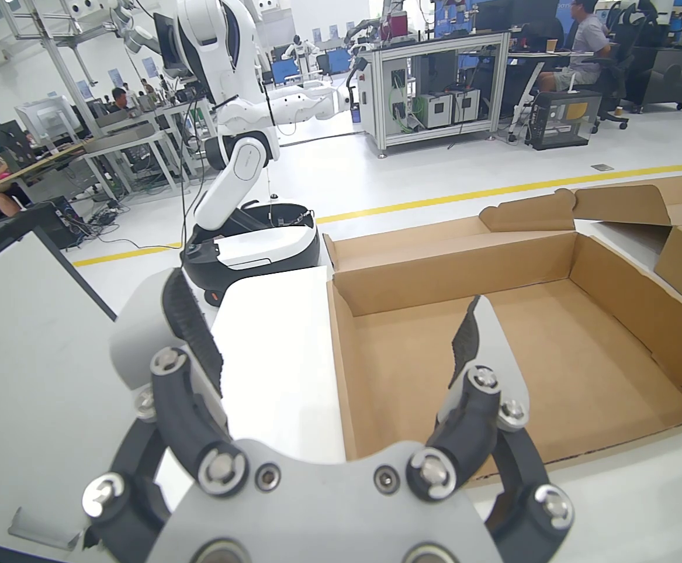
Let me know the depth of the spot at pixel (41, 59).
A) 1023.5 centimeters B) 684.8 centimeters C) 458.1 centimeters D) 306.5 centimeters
D
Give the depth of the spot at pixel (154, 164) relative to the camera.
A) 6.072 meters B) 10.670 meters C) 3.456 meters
C
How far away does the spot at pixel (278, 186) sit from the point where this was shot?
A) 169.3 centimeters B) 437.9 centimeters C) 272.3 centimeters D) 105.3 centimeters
C
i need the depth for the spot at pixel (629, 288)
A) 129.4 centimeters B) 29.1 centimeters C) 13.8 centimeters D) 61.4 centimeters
B
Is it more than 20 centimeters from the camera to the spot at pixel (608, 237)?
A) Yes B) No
A
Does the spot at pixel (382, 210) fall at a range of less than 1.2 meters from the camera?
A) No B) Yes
A
